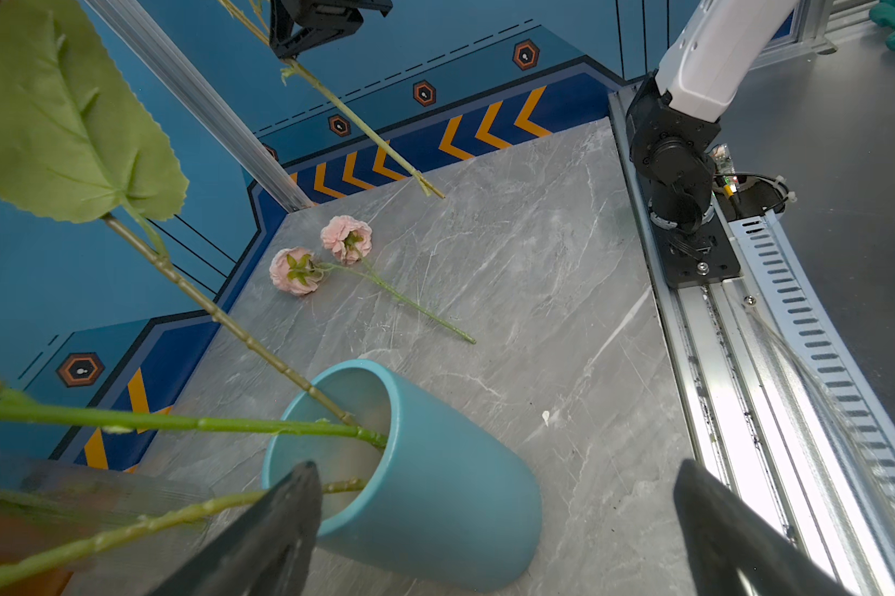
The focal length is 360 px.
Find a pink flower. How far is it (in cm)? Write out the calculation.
Location: (347, 233)
Endpoints: (330, 221), (366, 255)
Size in the image = √((366 − 330)² + (255 − 221)²) = 50 px
Real size ≈ 8.2 cm
Distance from the camera = focal length × real size ÷ size in the image = 360 × 8.2 ÷ 50 = 59.0 cm
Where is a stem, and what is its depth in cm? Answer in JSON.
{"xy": [80, 549], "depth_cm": 10.9}
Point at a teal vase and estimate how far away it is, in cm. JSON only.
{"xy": [441, 520], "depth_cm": 18.1}
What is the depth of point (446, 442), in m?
0.185
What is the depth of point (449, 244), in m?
0.561
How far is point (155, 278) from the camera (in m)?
0.603
